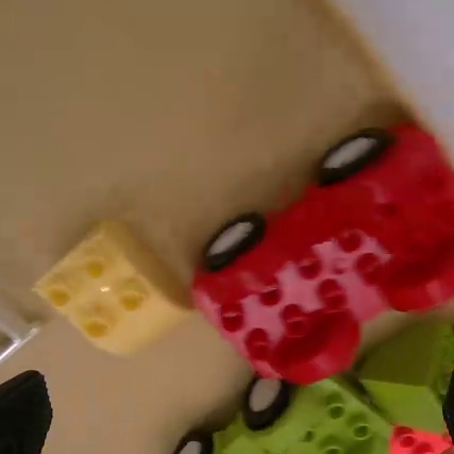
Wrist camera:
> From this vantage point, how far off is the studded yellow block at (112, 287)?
The depth is 14.2 cm.
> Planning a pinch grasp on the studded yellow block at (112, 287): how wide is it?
I'd estimate 4.3 cm.
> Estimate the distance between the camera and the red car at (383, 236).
13.1 cm, roughly.
